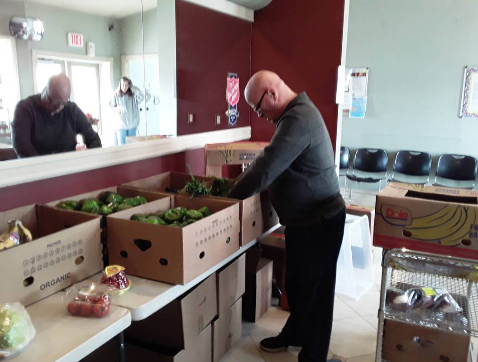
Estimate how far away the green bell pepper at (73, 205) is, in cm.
194.0
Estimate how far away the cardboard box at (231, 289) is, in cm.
235.1
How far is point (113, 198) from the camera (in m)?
2.074
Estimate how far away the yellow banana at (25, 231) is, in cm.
158.8
